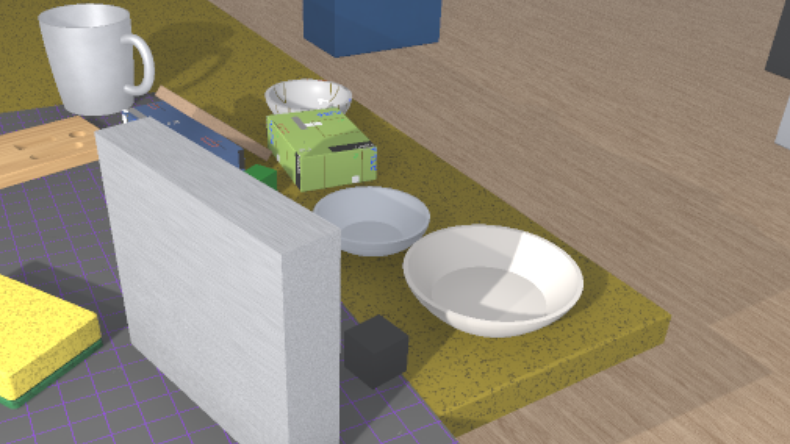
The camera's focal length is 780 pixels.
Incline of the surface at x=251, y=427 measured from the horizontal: 90 degrees
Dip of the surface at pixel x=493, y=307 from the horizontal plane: 0 degrees
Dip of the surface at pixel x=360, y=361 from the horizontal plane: 90 degrees
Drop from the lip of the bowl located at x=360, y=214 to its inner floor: 0.02 m
